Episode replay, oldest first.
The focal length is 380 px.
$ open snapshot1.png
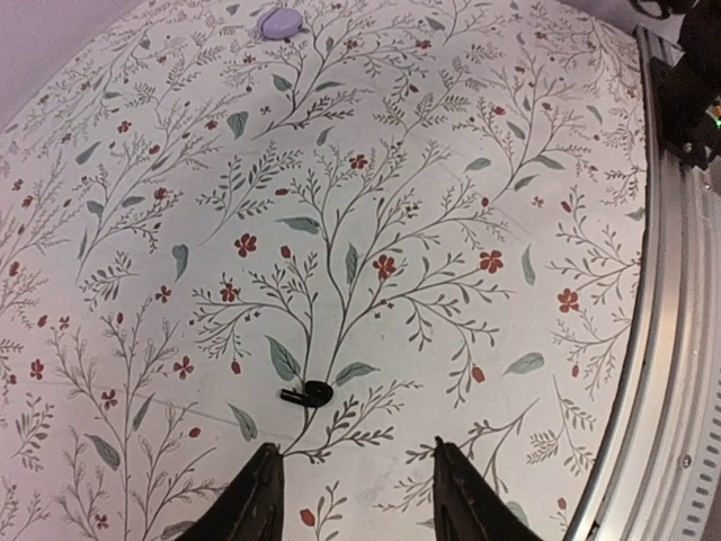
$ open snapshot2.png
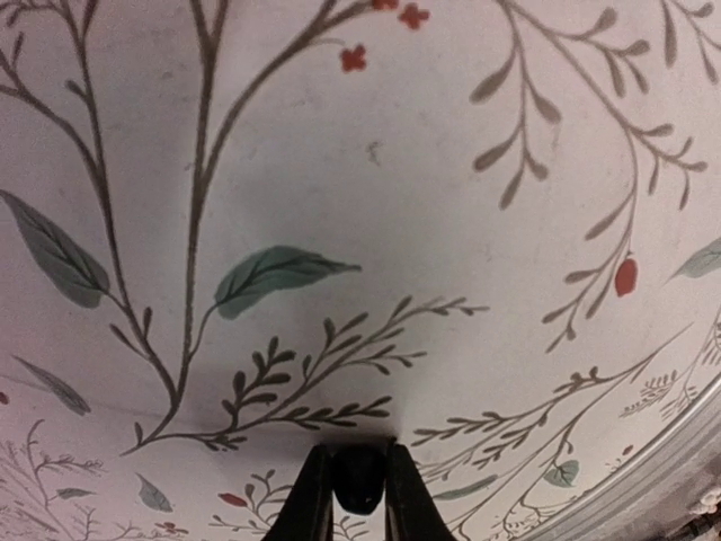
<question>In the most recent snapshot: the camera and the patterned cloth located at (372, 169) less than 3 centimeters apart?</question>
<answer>no</answer>
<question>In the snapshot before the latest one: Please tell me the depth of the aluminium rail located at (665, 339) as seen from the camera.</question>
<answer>roughly 22.4 centimeters</answer>
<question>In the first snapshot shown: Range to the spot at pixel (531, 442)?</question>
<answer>roughly 20.2 centimeters</answer>
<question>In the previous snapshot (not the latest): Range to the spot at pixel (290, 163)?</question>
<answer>roughly 28.6 centimeters</answer>
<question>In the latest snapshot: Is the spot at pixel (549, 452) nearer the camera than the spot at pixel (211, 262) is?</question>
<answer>no</answer>
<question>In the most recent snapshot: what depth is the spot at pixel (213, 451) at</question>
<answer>roughly 9.2 centimeters</answer>
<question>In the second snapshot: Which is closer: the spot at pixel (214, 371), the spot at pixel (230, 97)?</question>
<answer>the spot at pixel (230, 97)</answer>
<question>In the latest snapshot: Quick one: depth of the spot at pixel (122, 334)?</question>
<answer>roughly 7.0 centimeters</answer>
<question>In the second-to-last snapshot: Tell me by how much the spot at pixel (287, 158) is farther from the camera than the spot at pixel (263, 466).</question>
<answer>roughly 21.0 centimeters</answer>
